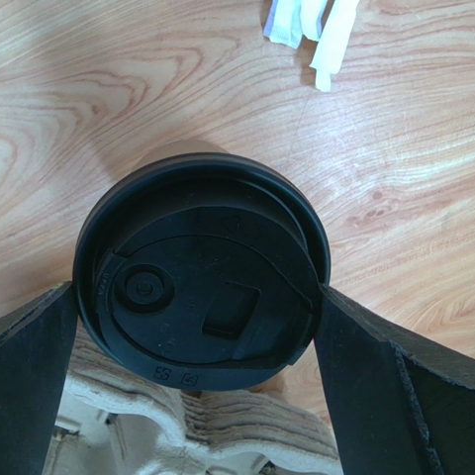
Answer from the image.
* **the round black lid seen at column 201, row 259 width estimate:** 8.8 centimeters
